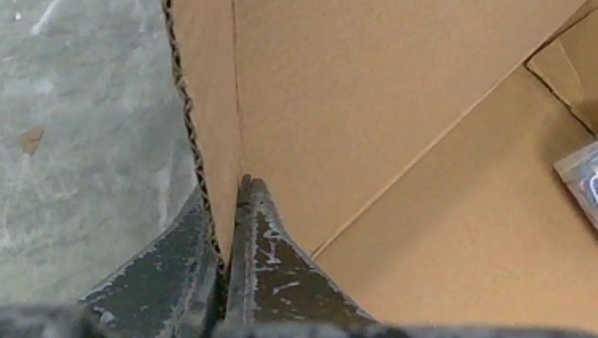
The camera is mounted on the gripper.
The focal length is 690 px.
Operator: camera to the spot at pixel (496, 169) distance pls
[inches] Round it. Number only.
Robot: 14
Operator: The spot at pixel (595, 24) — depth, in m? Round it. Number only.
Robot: 0.35
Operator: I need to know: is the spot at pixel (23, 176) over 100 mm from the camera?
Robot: yes
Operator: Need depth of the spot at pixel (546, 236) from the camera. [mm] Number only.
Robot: 350
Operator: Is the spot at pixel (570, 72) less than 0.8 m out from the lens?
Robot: yes
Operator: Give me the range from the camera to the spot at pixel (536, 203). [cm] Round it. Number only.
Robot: 35
